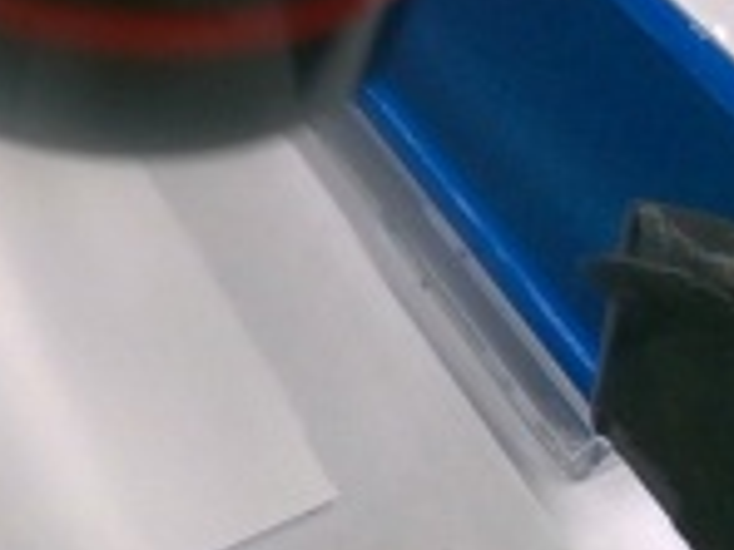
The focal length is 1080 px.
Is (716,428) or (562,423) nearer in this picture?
(716,428)

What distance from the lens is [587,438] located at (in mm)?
182

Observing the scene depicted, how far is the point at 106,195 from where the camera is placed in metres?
0.190

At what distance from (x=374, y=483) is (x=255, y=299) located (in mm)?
37

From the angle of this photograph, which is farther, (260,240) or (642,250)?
(260,240)

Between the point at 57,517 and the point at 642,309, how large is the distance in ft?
0.306

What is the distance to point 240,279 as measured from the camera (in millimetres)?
189

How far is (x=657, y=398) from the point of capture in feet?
0.319

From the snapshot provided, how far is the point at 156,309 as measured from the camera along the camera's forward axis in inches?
7.07

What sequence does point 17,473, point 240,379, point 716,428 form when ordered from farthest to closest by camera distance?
point 240,379, point 17,473, point 716,428

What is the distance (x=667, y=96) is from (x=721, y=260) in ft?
0.478

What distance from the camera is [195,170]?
0.201 m

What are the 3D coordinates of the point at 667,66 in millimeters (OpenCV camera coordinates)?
(59, -43, 235)

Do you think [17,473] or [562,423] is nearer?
[17,473]

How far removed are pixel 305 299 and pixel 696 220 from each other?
0.100 meters

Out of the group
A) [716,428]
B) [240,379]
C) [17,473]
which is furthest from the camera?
[240,379]

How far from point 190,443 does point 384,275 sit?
51 mm

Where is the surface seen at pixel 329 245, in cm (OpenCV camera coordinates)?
(-0.8, -0.6, 20.0)

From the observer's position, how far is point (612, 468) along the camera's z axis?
0.622 ft

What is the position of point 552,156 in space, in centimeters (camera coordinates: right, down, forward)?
(3.3, -2.2, 20.9)

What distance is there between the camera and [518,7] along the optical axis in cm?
23.4

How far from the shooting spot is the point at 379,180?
0.204 metres

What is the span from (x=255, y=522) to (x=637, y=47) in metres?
0.132
